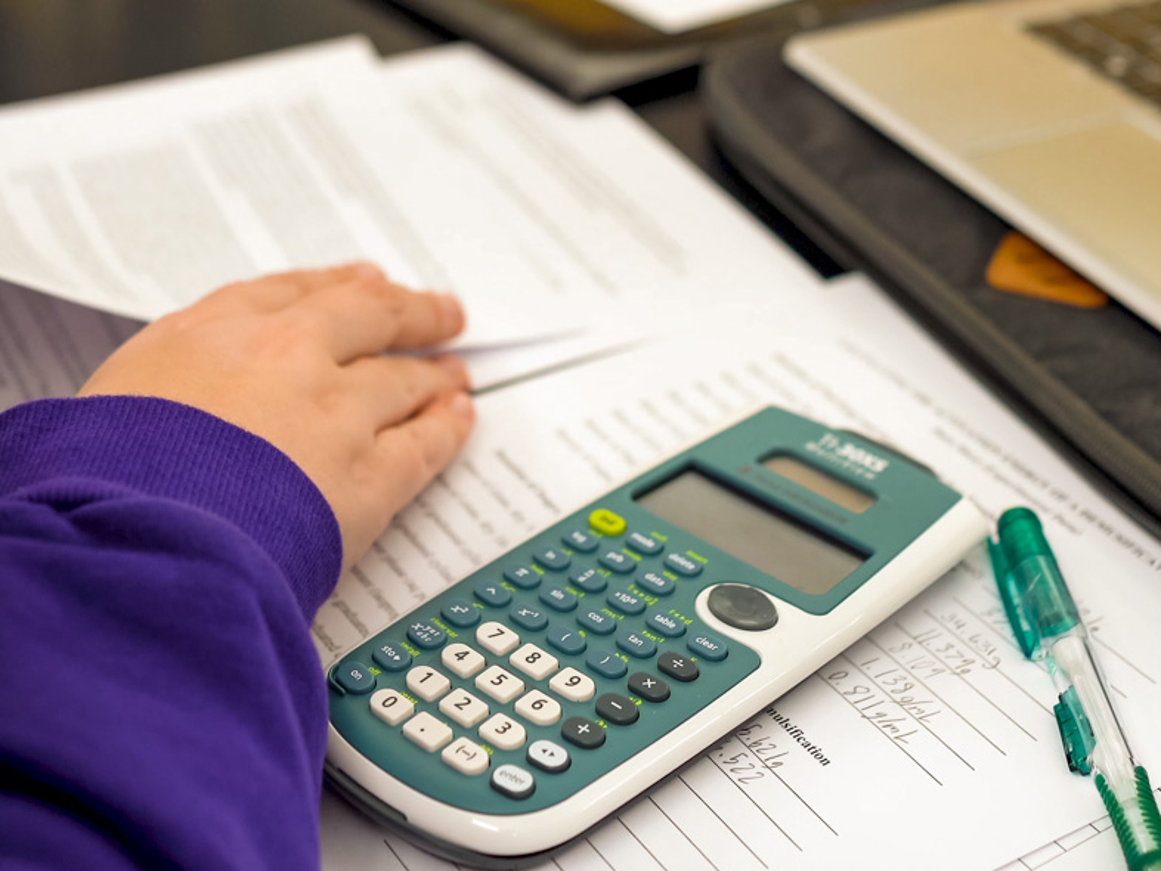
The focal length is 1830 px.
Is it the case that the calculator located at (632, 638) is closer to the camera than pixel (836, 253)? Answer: Yes.
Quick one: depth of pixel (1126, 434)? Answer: 0.498 m.
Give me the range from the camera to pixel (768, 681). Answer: 0.419 m.
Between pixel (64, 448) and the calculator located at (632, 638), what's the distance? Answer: 0.137 m.
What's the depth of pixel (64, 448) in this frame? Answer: 0.416 m.
